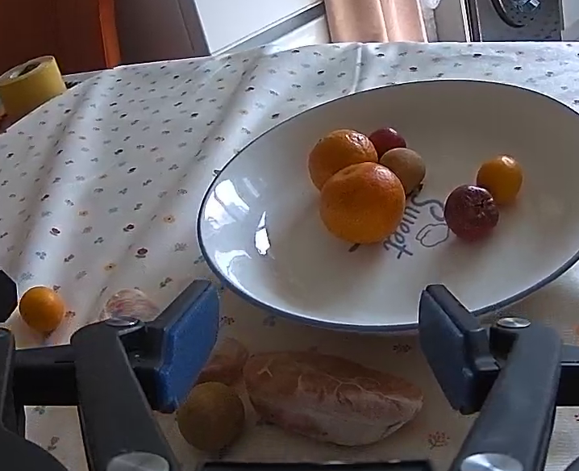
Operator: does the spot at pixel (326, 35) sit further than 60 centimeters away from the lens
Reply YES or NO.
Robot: YES
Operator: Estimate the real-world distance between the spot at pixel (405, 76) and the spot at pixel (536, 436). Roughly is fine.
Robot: Best guess: 45 centimeters.
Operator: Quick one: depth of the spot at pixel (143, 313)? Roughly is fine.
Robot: Approximately 29 centimeters.
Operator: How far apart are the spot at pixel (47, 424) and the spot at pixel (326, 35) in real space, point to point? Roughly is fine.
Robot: Roughly 120 centimeters.
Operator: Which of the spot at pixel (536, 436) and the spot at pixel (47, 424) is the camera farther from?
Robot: I think the spot at pixel (47, 424).
